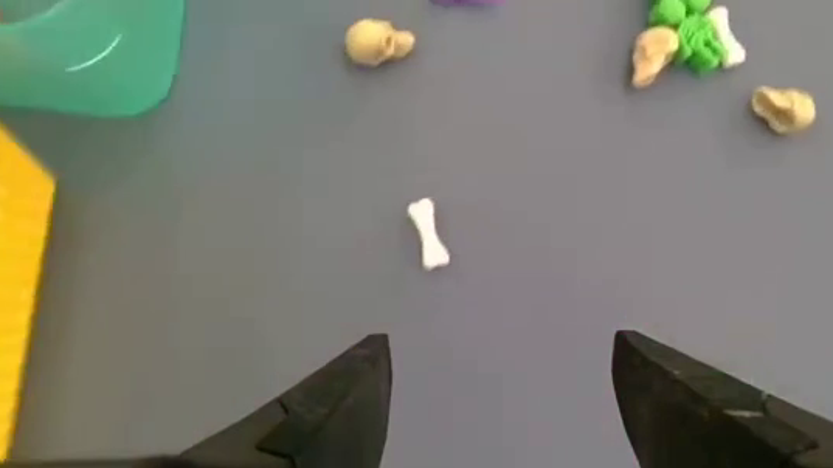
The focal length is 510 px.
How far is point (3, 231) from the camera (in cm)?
14.5
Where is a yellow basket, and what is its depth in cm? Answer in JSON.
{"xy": [3, 178], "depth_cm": 14.2}
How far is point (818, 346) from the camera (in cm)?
20.3
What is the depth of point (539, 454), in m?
0.18
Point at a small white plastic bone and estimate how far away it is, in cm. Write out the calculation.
Pixel: (424, 208)
Edges: (417, 202), (438, 267)
Size in the image = √((438 − 417)² + (267 − 202)²) = 68 px
Physical size ≈ 2.5 cm
Depth = focal length × physical size ÷ size in the image = 510 × 2.5 ÷ 68 = 18.8 cm
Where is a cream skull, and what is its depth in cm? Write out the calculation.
Pixel: (379, 44)
Edges: (346, 42), (413, 42)
Size in the image = 413 − 346 = 67 px
Physical size ≈ 2.5 cm
Depth = focal length × physical size ÷ size in the image = 510 × 2.5 ÷ 67 = 19.0 cm
